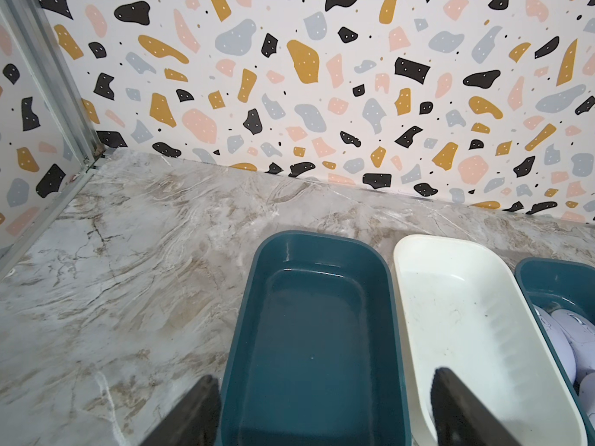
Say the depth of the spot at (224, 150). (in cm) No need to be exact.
54 cm
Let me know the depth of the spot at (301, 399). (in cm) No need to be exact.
30 cm
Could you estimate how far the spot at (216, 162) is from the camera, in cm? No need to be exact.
56 cm
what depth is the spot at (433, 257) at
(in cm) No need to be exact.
39 cm
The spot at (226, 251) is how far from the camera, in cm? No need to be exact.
42 cm
